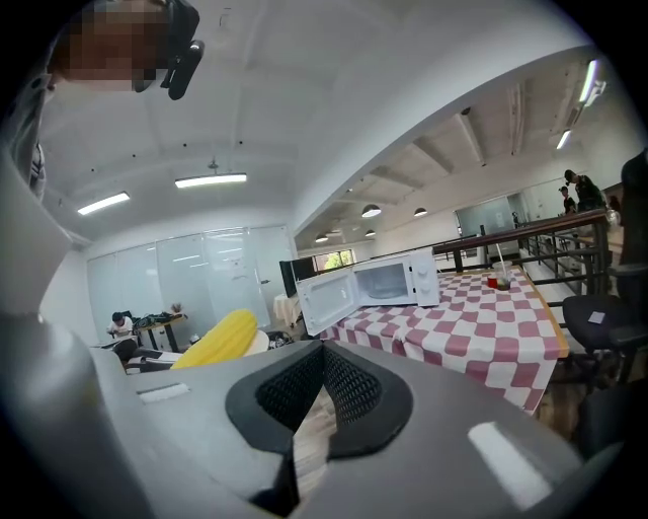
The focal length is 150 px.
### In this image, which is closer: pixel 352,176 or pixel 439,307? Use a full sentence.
Weighing pixel 352,176 against pixel 439,307 for camera distance, the nearer is pixel 439,307.

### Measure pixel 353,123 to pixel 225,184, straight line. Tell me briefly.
Straight-line distance, pixel 353,123 to pixel 225,184: 3.2 m.

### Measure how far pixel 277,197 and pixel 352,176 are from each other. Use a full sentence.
Between pixel 277,197 and pixel 352,176, the distance is 2.5 m.

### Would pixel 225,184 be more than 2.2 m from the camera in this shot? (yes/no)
yes

